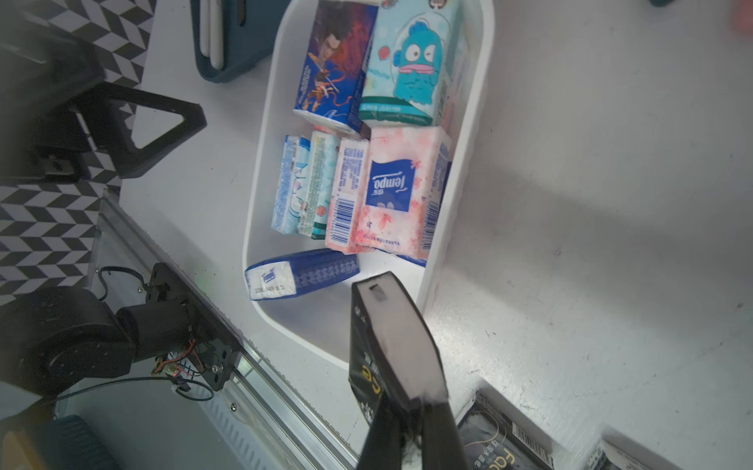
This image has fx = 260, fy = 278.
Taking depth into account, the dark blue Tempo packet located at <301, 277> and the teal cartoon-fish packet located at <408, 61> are 14.7 centimeters apart.
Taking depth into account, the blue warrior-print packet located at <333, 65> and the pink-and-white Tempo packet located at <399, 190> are 9.7 centimeters apart.
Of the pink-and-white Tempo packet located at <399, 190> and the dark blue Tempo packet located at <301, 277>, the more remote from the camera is the dark blue Tempo packet.
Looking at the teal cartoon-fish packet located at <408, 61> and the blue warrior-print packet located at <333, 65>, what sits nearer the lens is the teal cartoon-fish packet.
